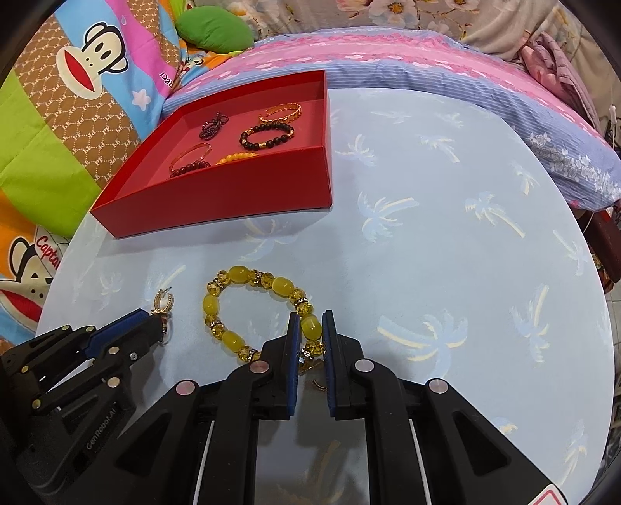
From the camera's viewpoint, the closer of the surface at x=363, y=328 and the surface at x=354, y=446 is the surface at x=354, y=446.
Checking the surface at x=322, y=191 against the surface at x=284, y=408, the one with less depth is the surface at x=284, y=408.
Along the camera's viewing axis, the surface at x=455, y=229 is fourteen centimetres out.
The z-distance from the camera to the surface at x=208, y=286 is fifteen centimetres.
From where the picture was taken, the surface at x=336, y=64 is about thirty-two centimetres away.
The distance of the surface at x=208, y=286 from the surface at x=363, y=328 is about ten centimetres.
